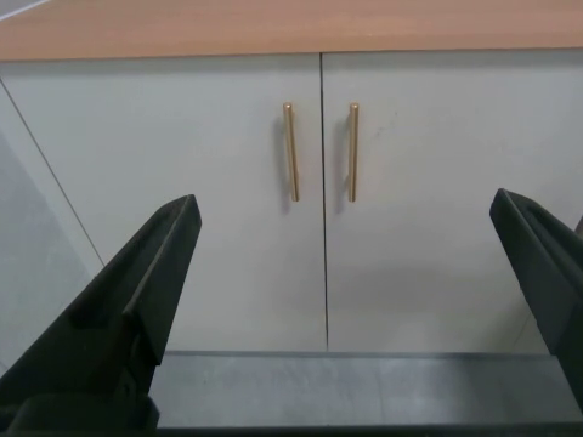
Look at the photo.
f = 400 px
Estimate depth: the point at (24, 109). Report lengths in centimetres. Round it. 54
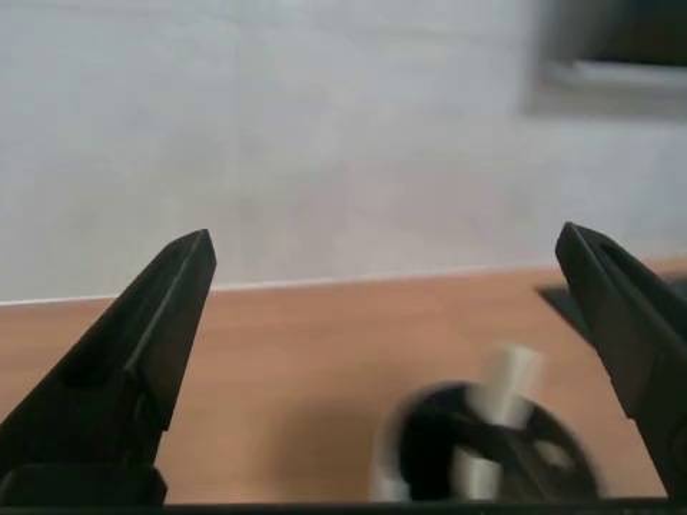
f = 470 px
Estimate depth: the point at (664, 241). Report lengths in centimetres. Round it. 106
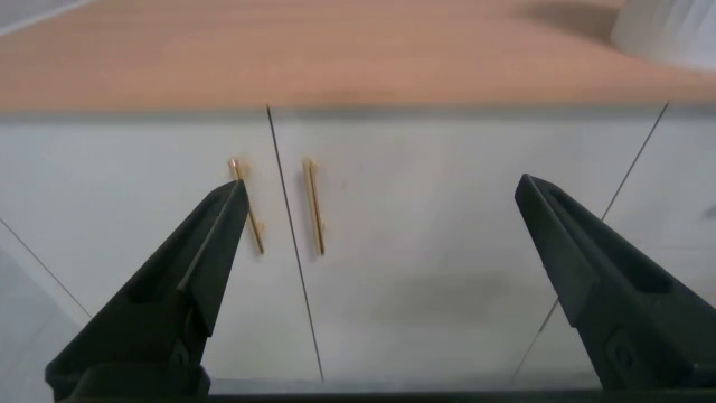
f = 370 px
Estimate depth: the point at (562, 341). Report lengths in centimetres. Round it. 69
